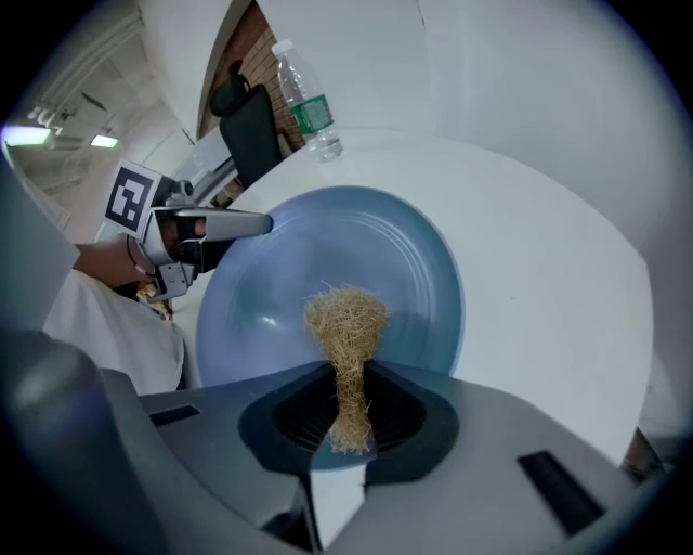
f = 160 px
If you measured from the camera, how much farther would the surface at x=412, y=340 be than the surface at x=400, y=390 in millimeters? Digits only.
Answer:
42
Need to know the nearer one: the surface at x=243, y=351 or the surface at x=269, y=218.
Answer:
surface at x=243, y=351
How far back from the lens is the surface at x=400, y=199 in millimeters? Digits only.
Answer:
134
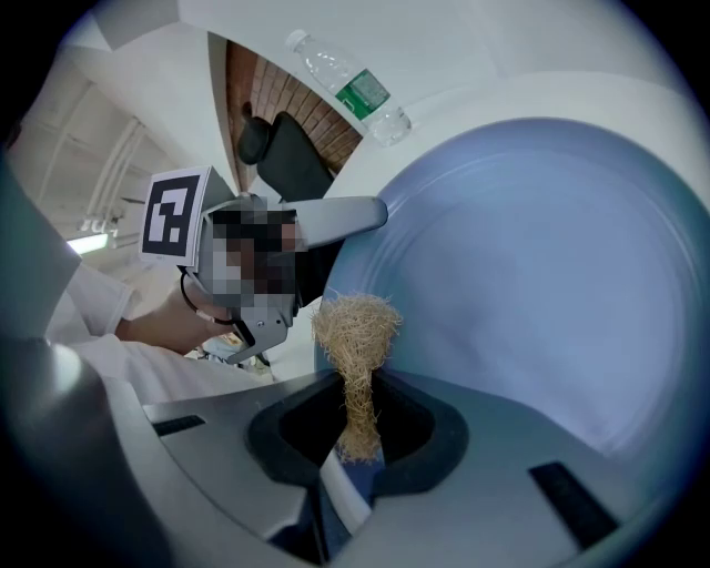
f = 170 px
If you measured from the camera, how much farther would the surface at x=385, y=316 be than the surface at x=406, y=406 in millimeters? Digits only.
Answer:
39
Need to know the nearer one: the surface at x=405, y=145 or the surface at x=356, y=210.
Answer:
surface at x=356, y=210
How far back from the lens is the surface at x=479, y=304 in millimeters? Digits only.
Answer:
81
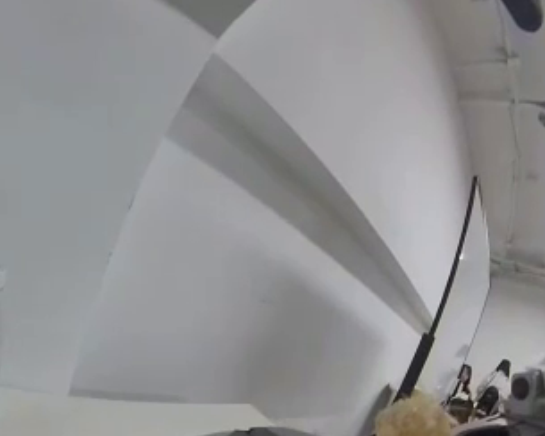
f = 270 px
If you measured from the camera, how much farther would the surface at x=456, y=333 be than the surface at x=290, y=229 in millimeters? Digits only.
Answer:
914
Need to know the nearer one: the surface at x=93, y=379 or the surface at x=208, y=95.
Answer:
surface at x=93, y=379
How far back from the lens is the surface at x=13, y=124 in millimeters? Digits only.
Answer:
290
